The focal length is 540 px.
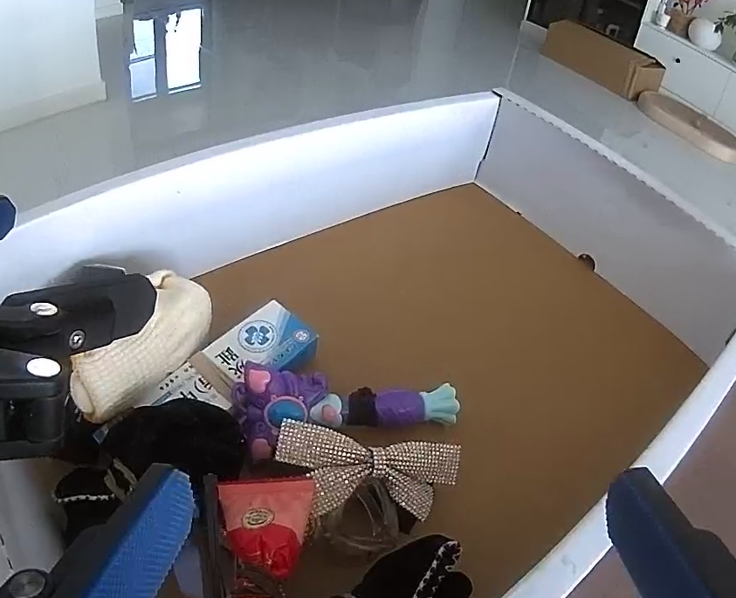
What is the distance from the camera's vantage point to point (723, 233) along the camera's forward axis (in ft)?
1.11

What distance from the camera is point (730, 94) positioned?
2174mm

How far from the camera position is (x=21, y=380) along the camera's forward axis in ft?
0.29

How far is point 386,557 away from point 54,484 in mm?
165

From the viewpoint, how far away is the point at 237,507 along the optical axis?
7.80 inches

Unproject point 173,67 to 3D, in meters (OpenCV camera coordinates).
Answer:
(-0.843, -0.994, 2.047)

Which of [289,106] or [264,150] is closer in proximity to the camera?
[264,150]

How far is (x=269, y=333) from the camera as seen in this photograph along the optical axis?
0.972 ft

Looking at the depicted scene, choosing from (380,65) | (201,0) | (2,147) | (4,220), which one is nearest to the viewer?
(4,220)

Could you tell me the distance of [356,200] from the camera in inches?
16.10

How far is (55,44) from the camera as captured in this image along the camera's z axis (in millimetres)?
1415

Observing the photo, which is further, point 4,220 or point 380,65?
point 380,65

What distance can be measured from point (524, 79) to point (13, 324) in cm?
264.4

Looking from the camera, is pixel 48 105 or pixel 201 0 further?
pixel 201 0

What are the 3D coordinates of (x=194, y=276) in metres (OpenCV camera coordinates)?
(-0.118, -0.016, 0.353)

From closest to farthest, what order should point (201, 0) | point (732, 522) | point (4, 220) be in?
point (4, 220)
point (732, 522)
point (201, 0)

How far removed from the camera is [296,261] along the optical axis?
379 millimetres

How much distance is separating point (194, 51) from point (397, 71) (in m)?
0.95

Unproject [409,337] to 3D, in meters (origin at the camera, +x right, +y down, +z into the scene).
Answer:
(0.027, 0.025, 0.344)

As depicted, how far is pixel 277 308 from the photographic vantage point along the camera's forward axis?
310 mm

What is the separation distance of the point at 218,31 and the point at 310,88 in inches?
36.39

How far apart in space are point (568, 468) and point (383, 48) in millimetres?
2541

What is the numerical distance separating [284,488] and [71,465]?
0.12 m
